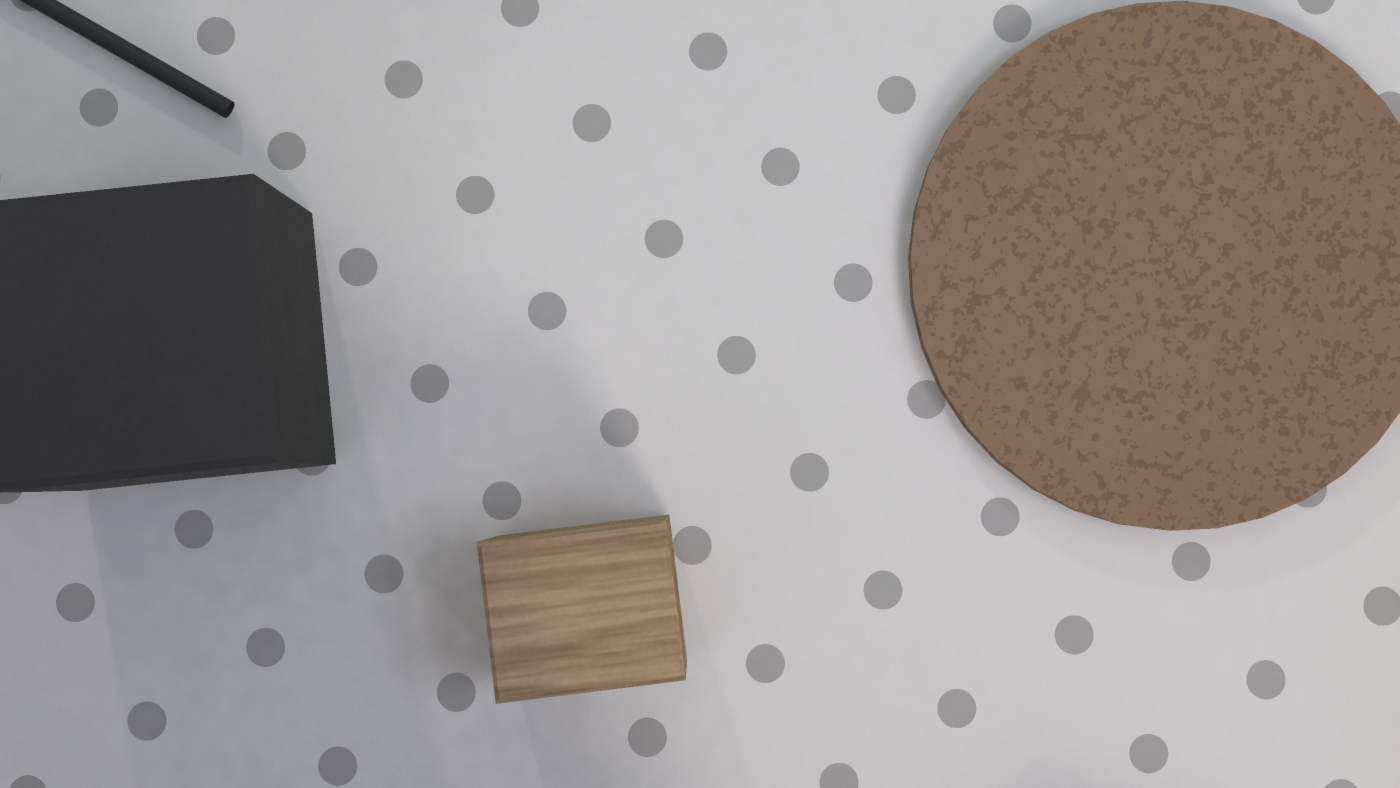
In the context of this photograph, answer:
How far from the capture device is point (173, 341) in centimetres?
25.8

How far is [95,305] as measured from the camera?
258 millimetres

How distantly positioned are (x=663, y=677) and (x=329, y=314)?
0.278 ft

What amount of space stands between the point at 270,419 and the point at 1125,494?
5.33 inches

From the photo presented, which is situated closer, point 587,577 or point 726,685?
point 587,577

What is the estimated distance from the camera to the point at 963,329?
29.5cm

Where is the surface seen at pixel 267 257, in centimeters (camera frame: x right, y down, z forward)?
(-6.3, -2.0, 26.3)

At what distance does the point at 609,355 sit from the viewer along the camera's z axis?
0.982 ft

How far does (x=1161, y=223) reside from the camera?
0.972 ft

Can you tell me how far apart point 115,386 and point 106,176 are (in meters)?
0.058

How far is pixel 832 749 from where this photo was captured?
29.6 cm

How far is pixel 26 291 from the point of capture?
0.258m

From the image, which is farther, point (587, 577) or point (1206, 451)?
point (1206, 451)

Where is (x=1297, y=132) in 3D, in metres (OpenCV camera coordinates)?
(0.098, -0.043, 0.297)

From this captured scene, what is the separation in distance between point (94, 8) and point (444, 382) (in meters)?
0.086

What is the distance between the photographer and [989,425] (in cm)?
29.5
